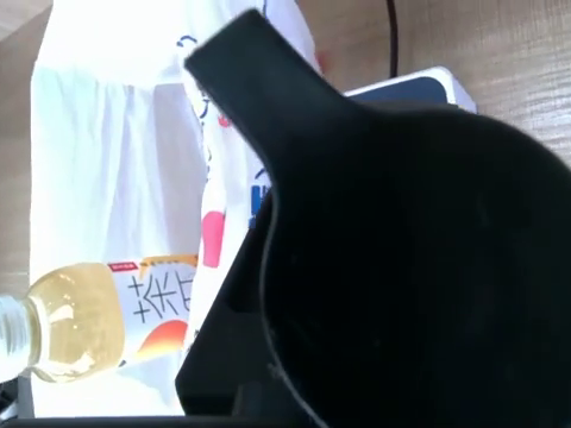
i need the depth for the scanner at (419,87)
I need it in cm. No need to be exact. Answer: Approximately 17 cm.
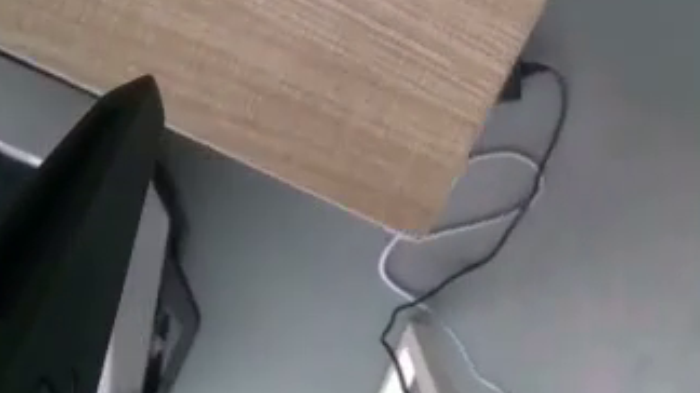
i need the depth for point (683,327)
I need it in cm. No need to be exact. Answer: Approximately 114 cm.
